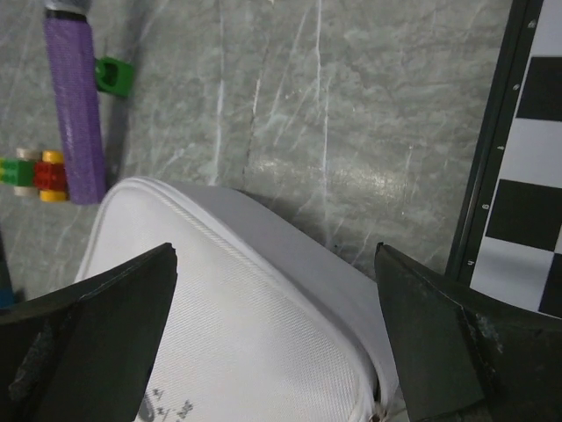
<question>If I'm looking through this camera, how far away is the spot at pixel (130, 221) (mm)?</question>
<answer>Roughly 234 mm.</answer>
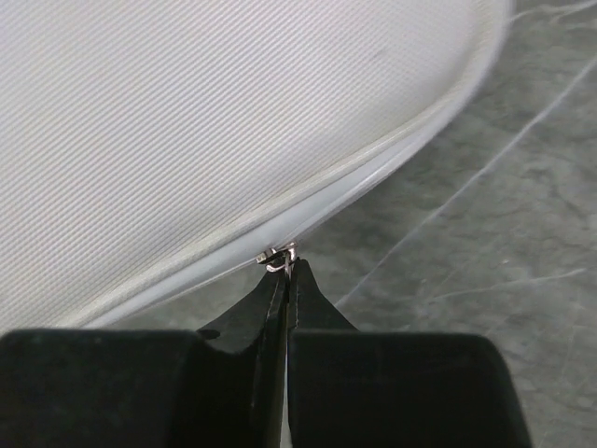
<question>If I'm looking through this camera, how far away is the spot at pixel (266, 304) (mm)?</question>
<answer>Roughly 96 mm.</answer>
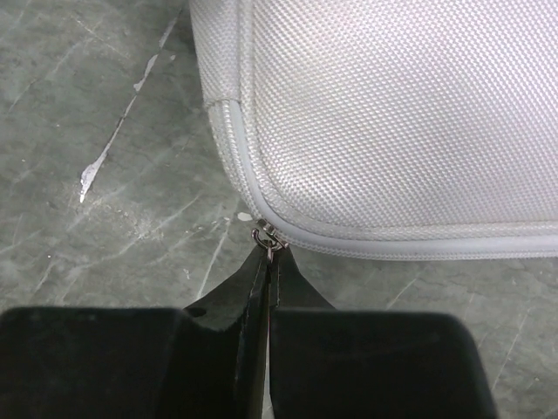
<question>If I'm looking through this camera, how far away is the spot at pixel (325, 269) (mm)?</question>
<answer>Roughly 209 mm.</answer>
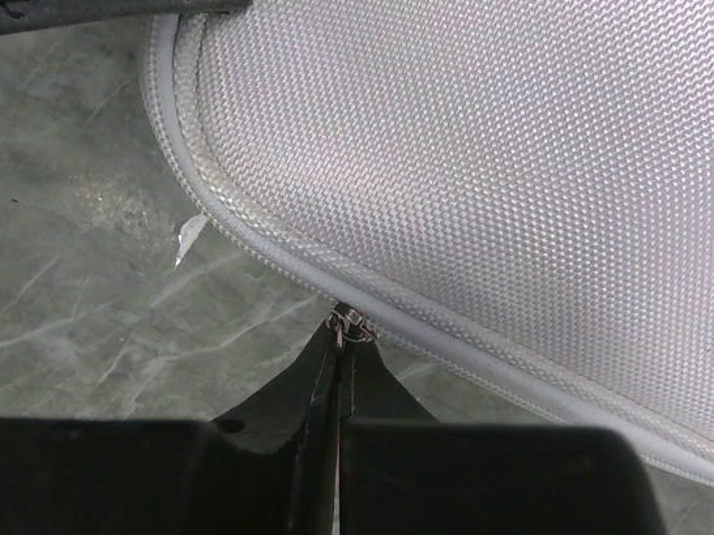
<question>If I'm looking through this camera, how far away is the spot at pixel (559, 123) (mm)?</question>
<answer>Roughly 104 mm.</answer>
